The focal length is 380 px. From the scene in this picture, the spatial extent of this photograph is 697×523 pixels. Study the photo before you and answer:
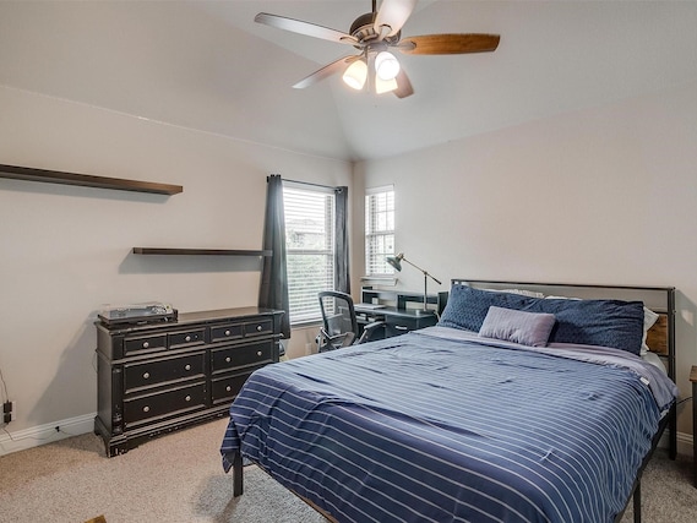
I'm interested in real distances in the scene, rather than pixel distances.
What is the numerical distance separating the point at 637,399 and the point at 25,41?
4230 mm

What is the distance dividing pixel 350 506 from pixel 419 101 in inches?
132

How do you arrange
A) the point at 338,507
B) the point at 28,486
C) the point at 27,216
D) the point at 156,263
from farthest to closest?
the point at 156,263 > the point at 27,216 > the point at 28,486 > the point at 338,507

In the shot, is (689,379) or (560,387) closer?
(560,387)

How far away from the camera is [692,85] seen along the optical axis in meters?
2.55

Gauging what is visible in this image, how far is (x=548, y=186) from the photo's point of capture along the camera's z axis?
325 cm

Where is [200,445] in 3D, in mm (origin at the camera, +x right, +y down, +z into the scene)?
(-1076, 1341, 2835)

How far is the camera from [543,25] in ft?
8.52

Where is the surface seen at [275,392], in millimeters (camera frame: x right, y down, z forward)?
(-359, 646, 1901)

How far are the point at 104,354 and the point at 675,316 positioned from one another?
13.6ft

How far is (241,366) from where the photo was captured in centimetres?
339

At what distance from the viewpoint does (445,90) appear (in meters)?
3.41

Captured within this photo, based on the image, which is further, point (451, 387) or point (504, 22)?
point (504, 22)

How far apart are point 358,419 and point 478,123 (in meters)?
3.09

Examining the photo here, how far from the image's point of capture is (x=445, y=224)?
3999mm

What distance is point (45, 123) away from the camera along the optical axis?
9.58 ft

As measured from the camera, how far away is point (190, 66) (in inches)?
125

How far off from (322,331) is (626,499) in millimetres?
2529

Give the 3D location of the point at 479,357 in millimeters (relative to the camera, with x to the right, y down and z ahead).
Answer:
(840, 610, 2411)

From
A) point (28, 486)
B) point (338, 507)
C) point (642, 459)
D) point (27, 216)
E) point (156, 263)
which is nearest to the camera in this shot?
point (338, 507)

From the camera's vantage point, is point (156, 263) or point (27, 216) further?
point (156, 263)

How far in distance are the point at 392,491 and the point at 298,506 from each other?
1.07m

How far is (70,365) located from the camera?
3.05 metres
